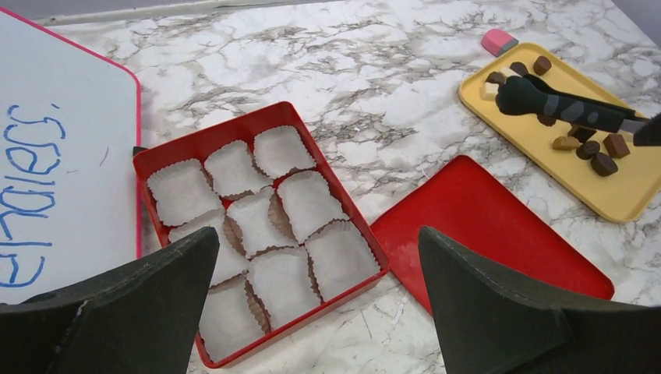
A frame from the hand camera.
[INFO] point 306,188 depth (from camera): 42.1 cm
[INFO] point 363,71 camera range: 55.5 cm
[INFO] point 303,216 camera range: 40.6 cm
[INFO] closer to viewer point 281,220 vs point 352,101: point 281,220
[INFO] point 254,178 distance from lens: 42.3 cm
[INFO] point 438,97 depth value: 54.0 cm
